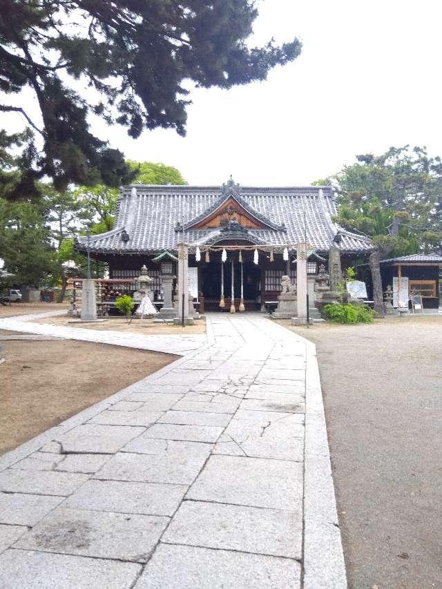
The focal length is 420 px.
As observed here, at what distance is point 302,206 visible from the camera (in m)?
24.9

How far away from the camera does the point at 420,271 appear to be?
72.8 ft

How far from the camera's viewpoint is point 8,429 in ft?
12.9

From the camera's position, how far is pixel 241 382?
5777 mm

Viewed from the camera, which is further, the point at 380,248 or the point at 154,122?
the point at 380,248

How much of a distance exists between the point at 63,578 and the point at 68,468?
1.24 metres

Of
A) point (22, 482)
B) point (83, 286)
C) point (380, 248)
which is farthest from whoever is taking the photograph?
point (380, 248)

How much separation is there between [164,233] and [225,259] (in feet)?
17.0

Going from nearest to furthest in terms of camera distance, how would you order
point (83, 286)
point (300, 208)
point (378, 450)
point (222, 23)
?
1. point (378, 450)
2. point (222, 23)
3. point (83, 286)
4. point (300, 208)

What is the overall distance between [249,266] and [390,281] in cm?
795

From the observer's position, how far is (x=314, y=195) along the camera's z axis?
1009 inches

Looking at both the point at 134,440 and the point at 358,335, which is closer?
the point at 134,440

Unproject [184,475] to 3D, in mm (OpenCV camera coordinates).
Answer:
(-245, 1223, 2826)

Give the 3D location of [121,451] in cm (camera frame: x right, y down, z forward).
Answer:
(-78, 123, 327)

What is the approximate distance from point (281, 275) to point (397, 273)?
6.18m

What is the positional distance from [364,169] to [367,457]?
2052 centimetres

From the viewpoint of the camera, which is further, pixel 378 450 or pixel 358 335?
pixel 358 335

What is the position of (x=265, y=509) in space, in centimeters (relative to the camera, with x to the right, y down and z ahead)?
(25, 123, 239)

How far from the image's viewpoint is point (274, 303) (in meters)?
20.8

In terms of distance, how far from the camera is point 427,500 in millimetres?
2625

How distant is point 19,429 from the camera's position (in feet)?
13.1

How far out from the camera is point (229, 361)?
24.6 ft

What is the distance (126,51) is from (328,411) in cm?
578
